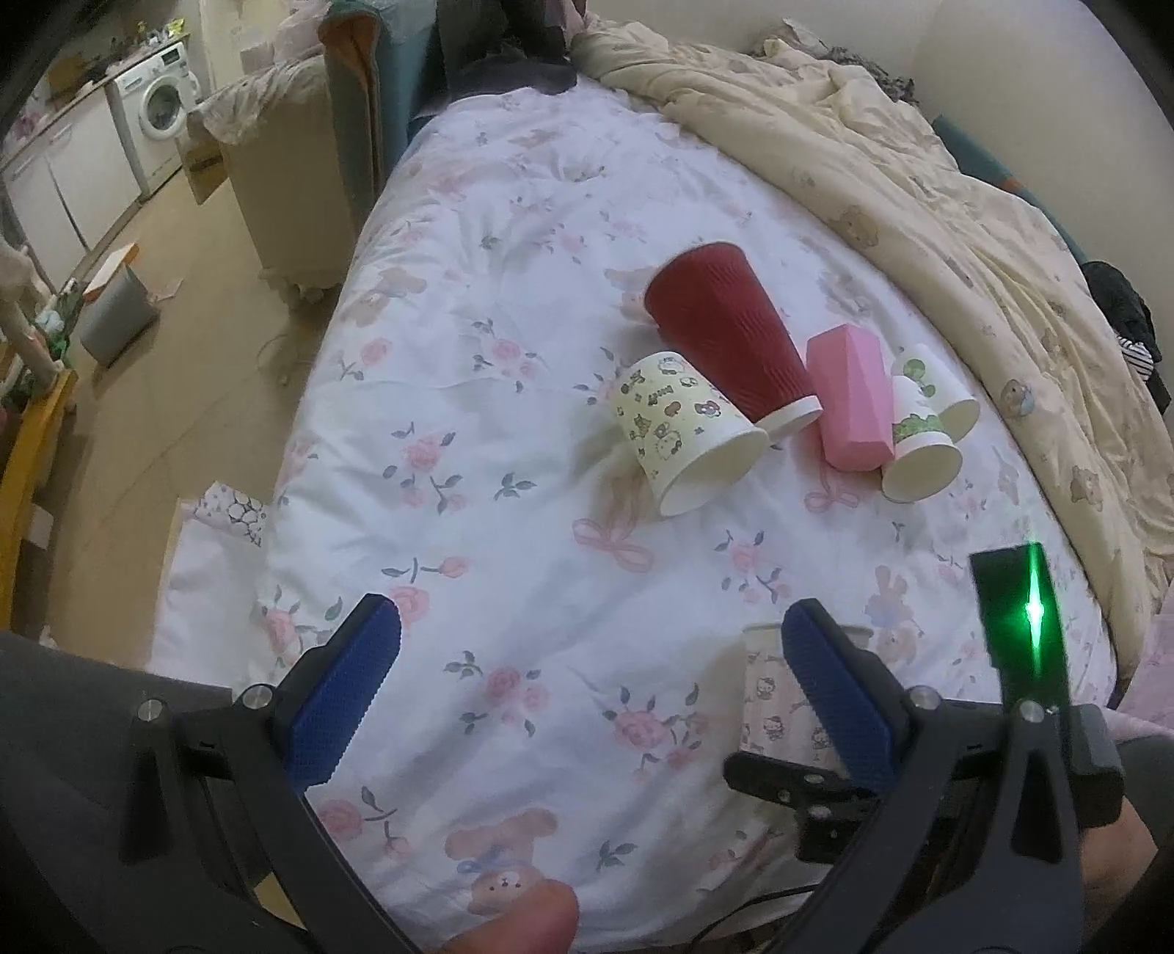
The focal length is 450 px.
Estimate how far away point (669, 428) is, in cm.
22.1
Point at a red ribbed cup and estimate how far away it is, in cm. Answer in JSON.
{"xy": [727, 338], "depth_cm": 26.3}
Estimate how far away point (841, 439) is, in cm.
27.2
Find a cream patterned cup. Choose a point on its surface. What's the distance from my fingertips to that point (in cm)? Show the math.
Where the fingertips would meet: pixel (589, 589), depth: about 13.1 cm
Cream patterned cup: pixel (687, 434), depth: about 21.4 cm
Forward = object depth - fingertip depth = 21.4 - 13.1 = 8.3 cm
Right of the fingertips: about 4.7 cm
Down from the fingertips: about -5.3 cm
Total distance = sqrt(forward^2 + right^2 + down^2) = sqrt(8.3^2 + 4.7^2 + (-5.3)^2) = 10.9 cm
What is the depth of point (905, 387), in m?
0.290
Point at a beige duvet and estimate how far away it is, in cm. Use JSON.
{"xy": [918, 191], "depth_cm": 55.5}
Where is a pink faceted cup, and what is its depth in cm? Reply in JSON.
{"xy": [852, 397], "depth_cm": 27.3}
